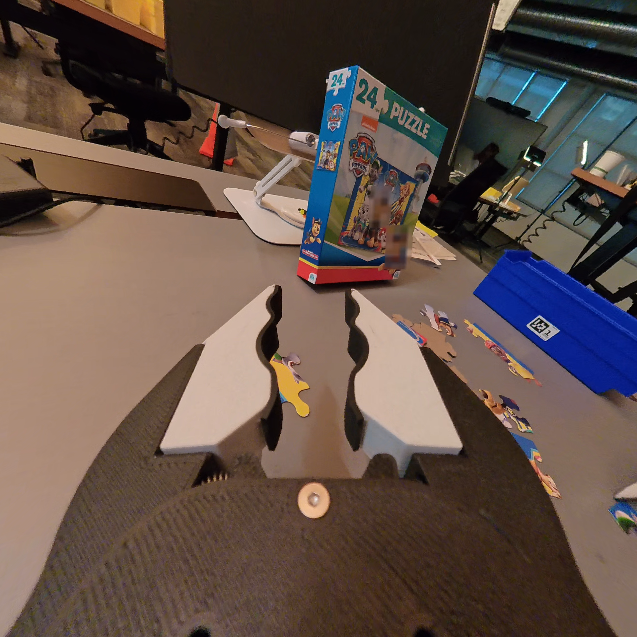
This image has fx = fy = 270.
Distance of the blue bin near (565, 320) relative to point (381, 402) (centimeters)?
Estimated: 57.0 centimeters.
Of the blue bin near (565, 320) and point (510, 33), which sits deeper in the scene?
Point (510, 33) is the more distant one.
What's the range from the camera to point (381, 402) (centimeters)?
I'd estimate 7.4 centimeters.
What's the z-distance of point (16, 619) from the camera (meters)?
Depth: 0.104 meters.
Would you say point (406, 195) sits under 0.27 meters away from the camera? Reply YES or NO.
NO.
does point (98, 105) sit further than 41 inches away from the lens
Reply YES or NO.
YES.
